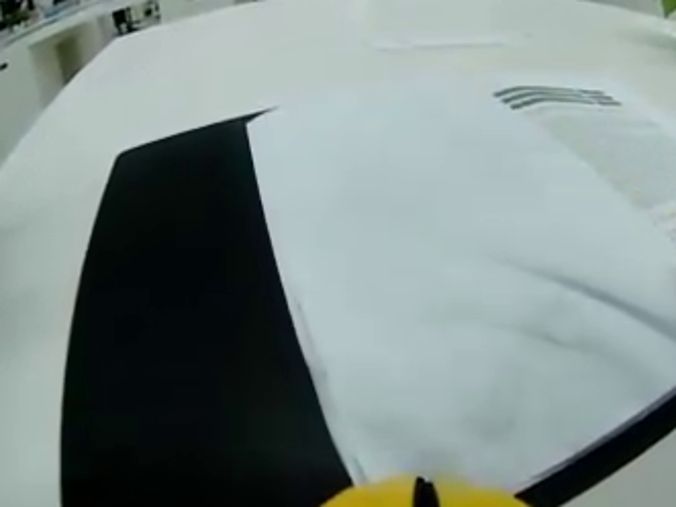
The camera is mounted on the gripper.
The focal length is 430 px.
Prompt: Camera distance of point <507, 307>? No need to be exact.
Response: 16 centimetres.

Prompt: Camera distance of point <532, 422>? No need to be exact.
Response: 12 centimetres.

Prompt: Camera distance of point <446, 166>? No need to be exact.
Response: 24 centimetres.

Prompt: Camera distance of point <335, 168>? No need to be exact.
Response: 25 centimetres.

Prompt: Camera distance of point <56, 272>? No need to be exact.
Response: 21 centimetres.

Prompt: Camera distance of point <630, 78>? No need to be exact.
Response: 40 centimetres.

